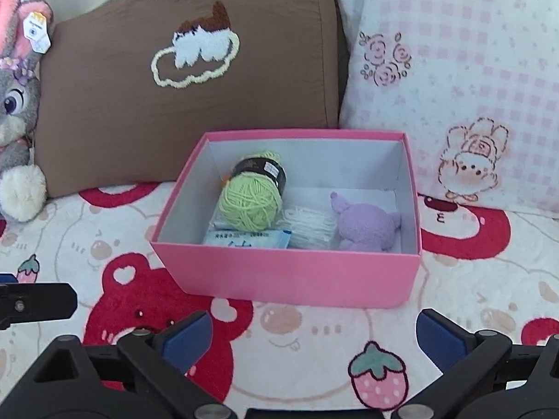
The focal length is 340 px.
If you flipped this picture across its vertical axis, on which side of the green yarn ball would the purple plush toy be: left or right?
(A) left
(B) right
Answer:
A
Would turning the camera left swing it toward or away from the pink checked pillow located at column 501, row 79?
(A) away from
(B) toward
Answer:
A
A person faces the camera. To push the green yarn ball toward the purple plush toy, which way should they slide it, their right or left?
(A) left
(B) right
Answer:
A
